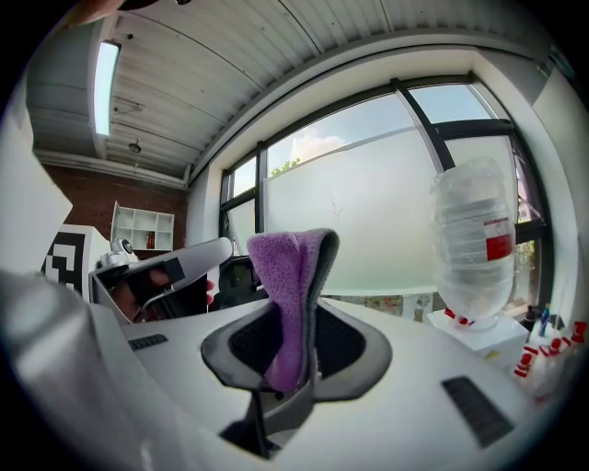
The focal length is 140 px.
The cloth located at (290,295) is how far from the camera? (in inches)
3.6 in

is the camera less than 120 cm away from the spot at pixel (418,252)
yes

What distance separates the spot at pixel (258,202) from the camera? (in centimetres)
150.8 cm

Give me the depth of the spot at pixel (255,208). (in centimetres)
152.7 cm

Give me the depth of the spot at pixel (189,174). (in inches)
86.3 in

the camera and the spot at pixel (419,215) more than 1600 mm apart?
no

